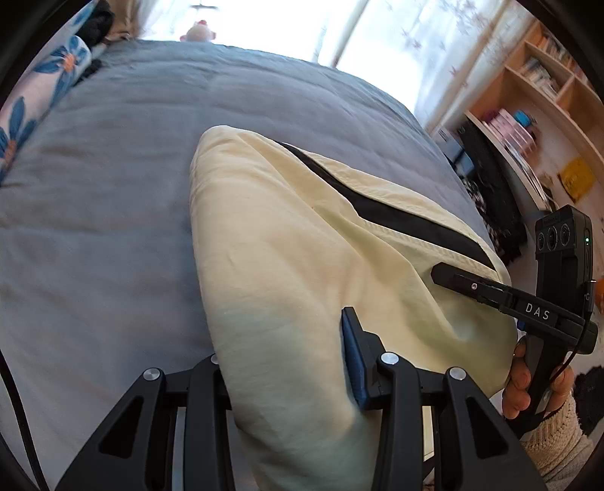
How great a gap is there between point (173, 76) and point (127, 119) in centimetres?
24.4

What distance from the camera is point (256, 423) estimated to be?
0.061 meters

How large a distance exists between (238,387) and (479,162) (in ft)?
4.521

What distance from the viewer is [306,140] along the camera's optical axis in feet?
1.567

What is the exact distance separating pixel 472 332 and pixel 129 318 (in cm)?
33.3

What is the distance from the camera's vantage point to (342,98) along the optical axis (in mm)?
710

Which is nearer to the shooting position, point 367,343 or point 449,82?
point 367,343

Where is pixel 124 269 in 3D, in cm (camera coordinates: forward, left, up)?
(22.4, 21.6, -1.8)

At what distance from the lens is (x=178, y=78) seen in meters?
0.441

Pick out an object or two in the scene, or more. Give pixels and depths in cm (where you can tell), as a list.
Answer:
- grey bed [113,226]: 24.2 cm
- pale yellow garment [302,241]

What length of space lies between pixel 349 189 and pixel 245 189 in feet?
0.316

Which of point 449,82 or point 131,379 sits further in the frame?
point 449,82

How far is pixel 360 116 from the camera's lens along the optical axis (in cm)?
67.0

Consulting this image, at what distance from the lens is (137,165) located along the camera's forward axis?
0.301 meters

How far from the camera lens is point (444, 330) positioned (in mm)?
138

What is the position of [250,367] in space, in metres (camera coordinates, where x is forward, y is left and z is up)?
(0.071, 0.017, -0.038)

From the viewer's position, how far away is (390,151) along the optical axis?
0.623 meters

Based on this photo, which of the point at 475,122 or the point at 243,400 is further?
the point at 475,122
